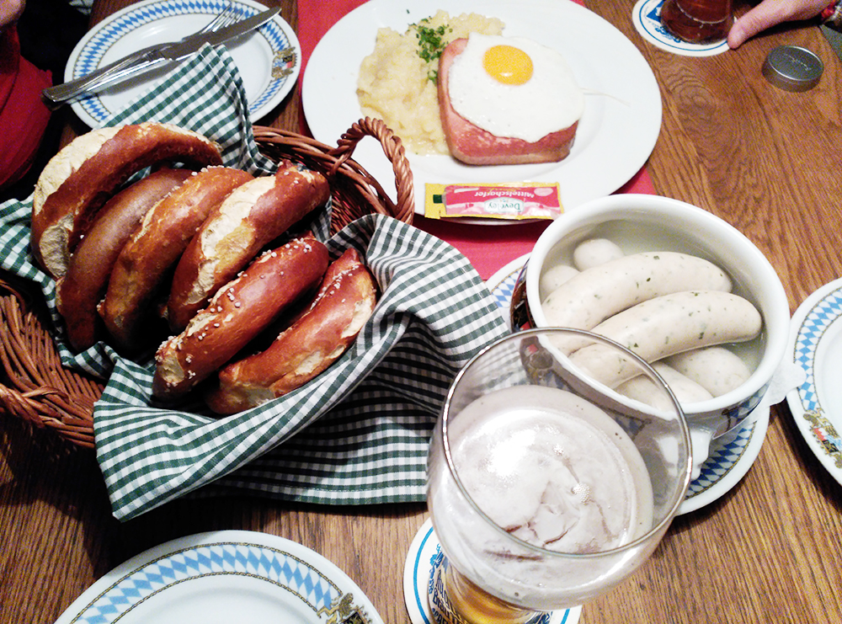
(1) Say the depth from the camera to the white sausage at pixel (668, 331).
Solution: 40.3 centimetres
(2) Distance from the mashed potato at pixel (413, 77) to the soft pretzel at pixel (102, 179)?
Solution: 31.5 centimetres
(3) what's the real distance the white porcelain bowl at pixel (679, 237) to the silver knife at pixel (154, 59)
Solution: 44.7 centimetres
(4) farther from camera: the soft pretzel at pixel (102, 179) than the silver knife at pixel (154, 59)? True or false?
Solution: false
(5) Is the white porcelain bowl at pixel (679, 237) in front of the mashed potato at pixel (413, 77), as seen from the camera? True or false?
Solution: true
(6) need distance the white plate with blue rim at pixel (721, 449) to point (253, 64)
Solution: 49.8 centimetres
